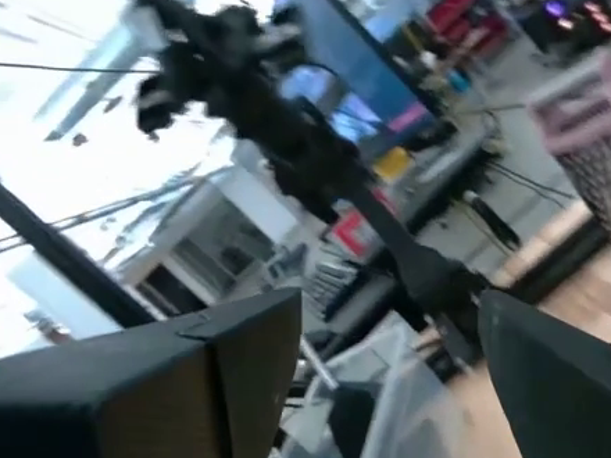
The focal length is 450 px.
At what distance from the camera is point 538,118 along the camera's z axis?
533mm

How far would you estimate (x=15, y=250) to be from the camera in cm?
382.6

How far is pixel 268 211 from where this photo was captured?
4891 mm

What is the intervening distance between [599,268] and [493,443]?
0.937 ft

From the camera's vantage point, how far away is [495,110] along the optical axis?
488.8 cm

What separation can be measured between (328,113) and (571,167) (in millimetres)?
737

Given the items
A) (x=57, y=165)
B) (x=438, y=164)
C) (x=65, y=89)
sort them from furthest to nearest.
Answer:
(x=57, y=165) → (x=65, y=89) → (x=438, y=164)

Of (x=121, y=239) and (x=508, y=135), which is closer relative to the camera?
(x=508, y=135)

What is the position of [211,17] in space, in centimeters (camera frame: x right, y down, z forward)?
(-7.7, -17.6, 38.4)

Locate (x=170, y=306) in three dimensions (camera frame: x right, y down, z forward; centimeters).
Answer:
(-136.6, 78.7, 474.3)

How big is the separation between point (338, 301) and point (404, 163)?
1.456 feet

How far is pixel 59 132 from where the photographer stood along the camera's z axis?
357.5cm

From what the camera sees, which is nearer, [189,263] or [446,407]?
[446,407]

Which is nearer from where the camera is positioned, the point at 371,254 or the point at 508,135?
the point at 371,254

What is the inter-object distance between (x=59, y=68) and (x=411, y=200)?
3.260 metres

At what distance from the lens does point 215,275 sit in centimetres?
482.3

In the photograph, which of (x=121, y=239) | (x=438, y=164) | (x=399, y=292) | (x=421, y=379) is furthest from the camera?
(x=121, y=239)

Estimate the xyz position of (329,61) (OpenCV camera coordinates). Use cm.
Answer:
(5.4, -36.3, 97.9)

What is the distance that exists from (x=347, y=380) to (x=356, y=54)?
2.004 feet

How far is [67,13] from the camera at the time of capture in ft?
10.552

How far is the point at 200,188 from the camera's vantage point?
4730mm

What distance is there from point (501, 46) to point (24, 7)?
15.033ft

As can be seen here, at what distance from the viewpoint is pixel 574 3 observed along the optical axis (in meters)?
4.093
